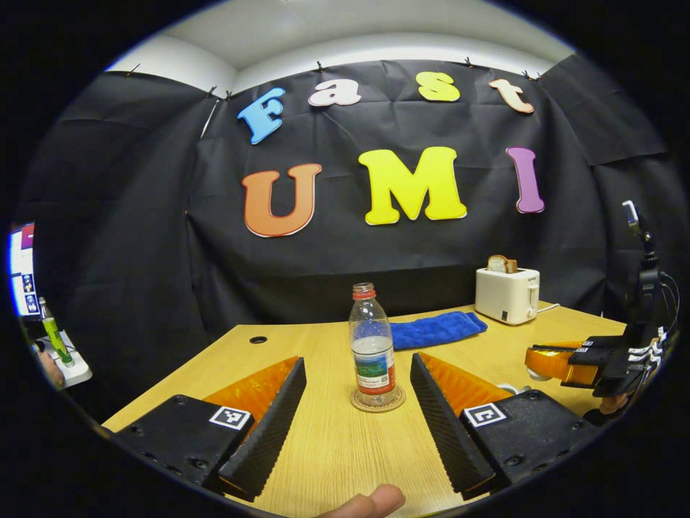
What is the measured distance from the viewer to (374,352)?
262 millimetres

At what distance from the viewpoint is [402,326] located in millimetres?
540

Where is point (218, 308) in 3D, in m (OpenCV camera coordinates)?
(-0.469, 0.202, 0.731)

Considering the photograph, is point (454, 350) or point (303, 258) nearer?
point (454, 350)

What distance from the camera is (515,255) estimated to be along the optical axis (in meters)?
0.63

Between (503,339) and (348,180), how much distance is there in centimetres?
68.2

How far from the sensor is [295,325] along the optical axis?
2.276 feet

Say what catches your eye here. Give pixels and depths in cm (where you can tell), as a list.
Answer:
- white teapot (514, 389)
- white toaster (509, 294): 47.5 cm
- round coaster (378, 403): 26.5 cm
- folded blue towel (435, 329): 49.6 cm
- clear water bottle (373, 346)

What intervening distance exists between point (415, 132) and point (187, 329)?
112.5 centimetres

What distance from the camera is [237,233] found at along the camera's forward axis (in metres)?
0.72

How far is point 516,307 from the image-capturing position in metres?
0.45

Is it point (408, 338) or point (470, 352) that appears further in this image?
point (408, 338)

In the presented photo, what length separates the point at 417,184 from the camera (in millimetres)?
659

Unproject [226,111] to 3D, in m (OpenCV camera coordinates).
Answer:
(-0.576, -0.785, 0.745)

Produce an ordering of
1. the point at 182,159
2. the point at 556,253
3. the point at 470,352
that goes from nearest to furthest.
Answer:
the point at 470,352, the point at 556,253, the point at 182,159

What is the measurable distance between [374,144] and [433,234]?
0.40 m

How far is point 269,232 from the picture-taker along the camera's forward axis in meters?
0.71

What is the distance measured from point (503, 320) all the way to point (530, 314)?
0.266ft
